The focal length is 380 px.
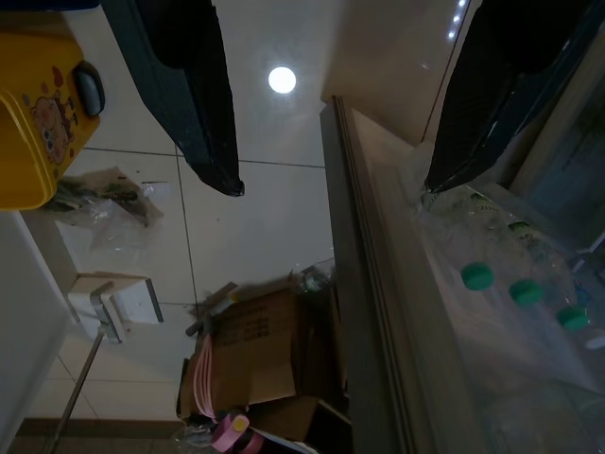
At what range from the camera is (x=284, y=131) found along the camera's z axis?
89.7 cm

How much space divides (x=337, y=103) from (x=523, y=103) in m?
0.747

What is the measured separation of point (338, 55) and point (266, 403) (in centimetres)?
90.5

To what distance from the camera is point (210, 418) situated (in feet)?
3.555

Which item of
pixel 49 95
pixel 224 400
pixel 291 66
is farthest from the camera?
pixel 224 400

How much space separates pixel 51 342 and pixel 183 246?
48.6 centimetres

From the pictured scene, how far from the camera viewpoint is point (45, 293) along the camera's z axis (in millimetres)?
1066

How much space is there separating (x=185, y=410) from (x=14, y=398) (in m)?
0.434

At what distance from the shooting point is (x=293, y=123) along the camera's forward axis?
883 millimetres

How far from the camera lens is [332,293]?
1180 mm

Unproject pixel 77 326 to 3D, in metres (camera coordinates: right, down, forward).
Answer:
(-0.770, 0.323, 1.267)

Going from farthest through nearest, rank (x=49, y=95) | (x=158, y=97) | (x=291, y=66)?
(x=291, y=66), (x=49, y=95), (x=158, y=97)

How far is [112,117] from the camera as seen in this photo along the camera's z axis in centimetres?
86.2

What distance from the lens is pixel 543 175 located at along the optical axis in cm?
88.1

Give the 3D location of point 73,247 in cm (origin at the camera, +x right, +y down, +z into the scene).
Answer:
(-70.3, 4.6, 113.4)

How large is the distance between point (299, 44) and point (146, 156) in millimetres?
462

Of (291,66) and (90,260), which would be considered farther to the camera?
(90,260)

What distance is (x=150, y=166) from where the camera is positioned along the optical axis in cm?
95.2

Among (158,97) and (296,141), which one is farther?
(296,141)

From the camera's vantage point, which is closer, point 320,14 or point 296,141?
point 320,14

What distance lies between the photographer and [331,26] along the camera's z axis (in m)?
0.751

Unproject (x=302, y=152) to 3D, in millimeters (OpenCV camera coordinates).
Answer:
(-2, -199, 934)

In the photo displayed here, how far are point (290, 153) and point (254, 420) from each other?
730 millimetres
